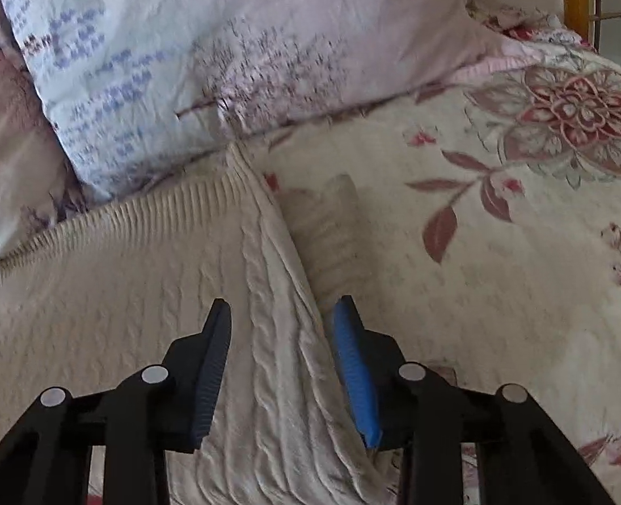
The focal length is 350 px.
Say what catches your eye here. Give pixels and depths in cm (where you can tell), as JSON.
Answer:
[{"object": "sweater", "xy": [113, 293]}, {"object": "ribbed cuff", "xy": [329, 214], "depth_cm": 19.5}]

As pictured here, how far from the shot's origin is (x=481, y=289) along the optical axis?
15.8 cm

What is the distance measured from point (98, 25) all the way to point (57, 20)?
1.76 inches

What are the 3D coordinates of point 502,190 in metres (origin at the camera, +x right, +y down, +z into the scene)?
(0.117, -0.034, 0.185)

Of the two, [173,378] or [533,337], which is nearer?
[173,378]

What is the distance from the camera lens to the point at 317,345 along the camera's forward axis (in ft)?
0.497

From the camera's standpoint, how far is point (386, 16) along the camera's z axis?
0.201 metres

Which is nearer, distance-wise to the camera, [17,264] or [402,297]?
[402,297]

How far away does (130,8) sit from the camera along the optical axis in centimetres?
17.8

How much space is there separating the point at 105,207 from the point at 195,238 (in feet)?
0.395

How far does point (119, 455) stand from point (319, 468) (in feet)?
0.315

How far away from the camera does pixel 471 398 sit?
7.3 cm

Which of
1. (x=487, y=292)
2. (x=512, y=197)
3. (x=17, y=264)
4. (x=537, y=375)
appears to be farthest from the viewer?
(x=17, y=264)

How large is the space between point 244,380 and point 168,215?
0.503 feet

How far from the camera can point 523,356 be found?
13.1 centimetres

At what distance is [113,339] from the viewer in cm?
19.9

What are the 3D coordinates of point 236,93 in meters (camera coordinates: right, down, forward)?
(-0.055, -0.121, 0.243)

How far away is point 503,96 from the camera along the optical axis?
0.231 m
